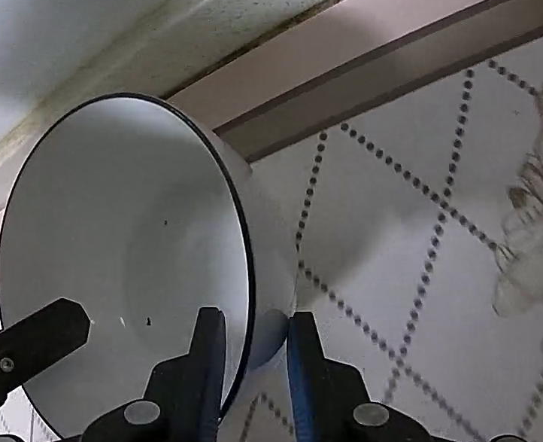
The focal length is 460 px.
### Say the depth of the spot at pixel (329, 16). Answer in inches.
7.9 in

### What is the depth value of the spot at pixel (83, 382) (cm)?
15.7 cm

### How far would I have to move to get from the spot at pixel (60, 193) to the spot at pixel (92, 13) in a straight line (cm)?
8.6 cm

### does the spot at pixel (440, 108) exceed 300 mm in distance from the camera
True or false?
false

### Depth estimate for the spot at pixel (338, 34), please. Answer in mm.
197 mm

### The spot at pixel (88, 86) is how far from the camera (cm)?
22.2 cm

